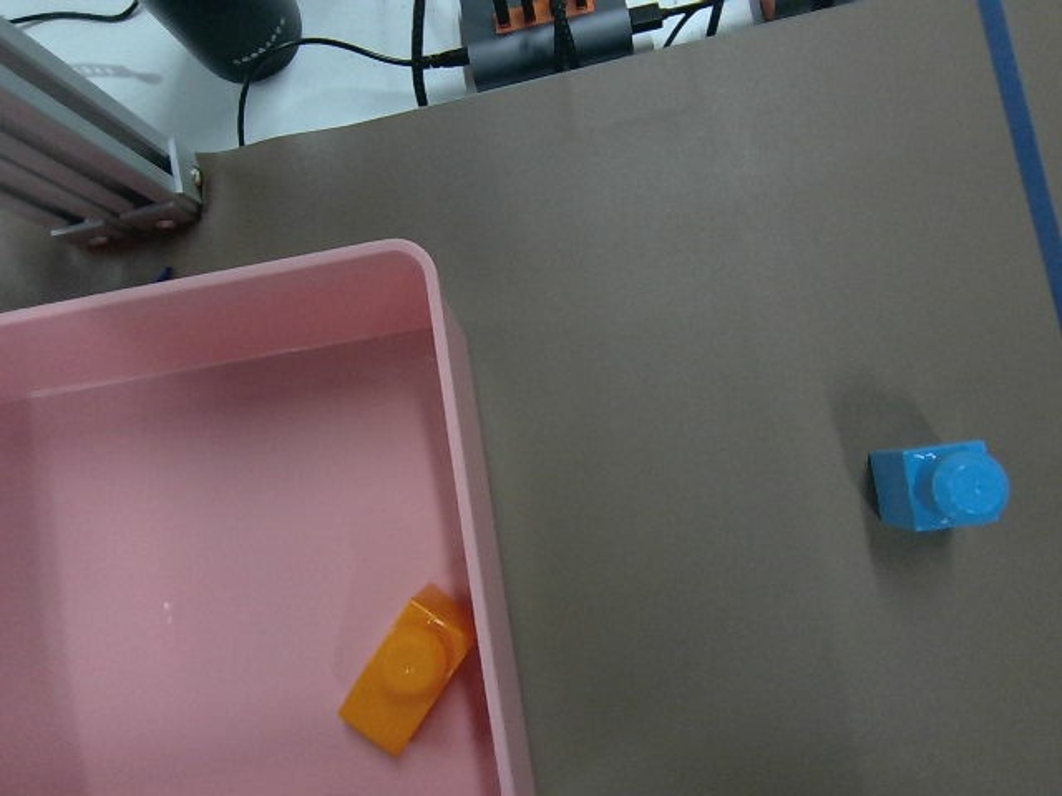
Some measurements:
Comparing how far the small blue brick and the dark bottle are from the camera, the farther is the dark bottle.
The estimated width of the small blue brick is 3.2cm.
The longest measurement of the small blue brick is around 5.3cm.
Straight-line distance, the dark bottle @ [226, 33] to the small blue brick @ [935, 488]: 43.4cm.
